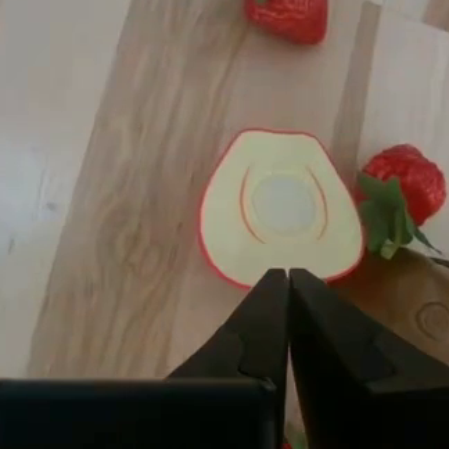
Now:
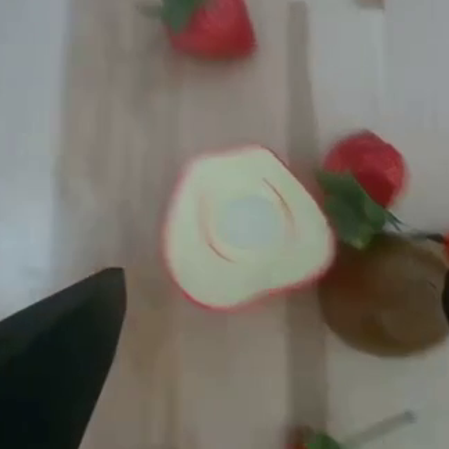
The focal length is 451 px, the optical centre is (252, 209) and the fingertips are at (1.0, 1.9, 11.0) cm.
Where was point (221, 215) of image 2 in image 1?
[259, 191]
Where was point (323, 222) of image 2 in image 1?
[357, 224]
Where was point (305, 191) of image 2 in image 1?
[345, 190]
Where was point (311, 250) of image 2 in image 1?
[339, 248]
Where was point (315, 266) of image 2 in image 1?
[340, 265]
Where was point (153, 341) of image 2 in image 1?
[159, 301]
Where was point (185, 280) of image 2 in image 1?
[212, 247]
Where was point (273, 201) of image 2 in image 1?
[313, 191]
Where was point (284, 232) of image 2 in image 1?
[317, 224]
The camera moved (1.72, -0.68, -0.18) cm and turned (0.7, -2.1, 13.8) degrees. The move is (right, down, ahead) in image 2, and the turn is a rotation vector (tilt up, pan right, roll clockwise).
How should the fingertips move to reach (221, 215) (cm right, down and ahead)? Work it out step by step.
In image 1: (259, 191)
Lens distortion: small
With the camera's turn undone = (259, 191) rotated by (-0.7, 2.1, -13.8) degrees = (272, 193)
Shift in x = 272 - 221 = 51 px
Pixels from centre = 272 - 252 = 20 px
Depth = (focal length * move right - pixels from centre * move ahead) / shift = (451 * 1.72 - 20 * (-0.18)) / 51 = (775.72 - (-3.6)) / 51 = 779.32 / 51 = 15.3 cm
Right of the camera = (x - centre x) * depth / focal length = (221 - 252) * 15.3 / 451 = -1.1 cm
Down from the camera = (y - centre y) * depth / focal length = (215 - 209) * 15.3 / 451 = 0.2 cm
From the fingertips = (right, down, depth) - fingertips = (-1.1, 0.2, 15.3) - (1.0, 1.9, 11.0) = (-2.1, -1.7, 4.3) cm
Is that point where the fingertips would close? no
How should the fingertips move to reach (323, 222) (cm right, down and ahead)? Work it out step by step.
In image 1: (357, 224)
Lens distortion: small
With the camera's turn undone = (357, 224) rotated by (-0.7, 2.1, -13.8) degrees = (376, 202)
Shift in x = 376 - 323 = 53 px
Pixels from centre = 376 - 252 = 124 px
Depth = (focal length * move right - pixels from centre * move ahead) / shift = (451 * 1.72 - 124 * (-0.18)) / 53 = (775.72 - (-22.32)) / 53 = 798.04 / 53 = 15.1 cm
Right of the camera = (x - centre x) * depth / focal length = (323 - 252) * 15.1 / 451 = 2.4 cm
Down from the camera = (y - centre y) * depth / focal length = (222 - 209) * 15.1 / 451 = 0.4 cm
From the fingertips = (right, down, depth) - fingertips = (2.4, 0.4, 15.1) - (1.0, 1.9, 11.0) = (1.4, -1.5, 4.1) cm
Is that point where the fingertips would close? no
